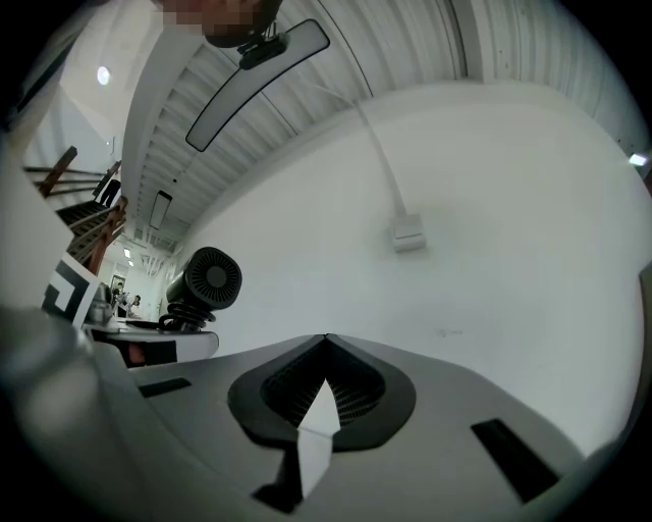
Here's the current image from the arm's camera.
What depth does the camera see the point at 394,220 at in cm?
By my estimate, the point at 394,220 is 39.0 cm from the camera.
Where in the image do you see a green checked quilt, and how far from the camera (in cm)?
I can't spot any green checked quilt.
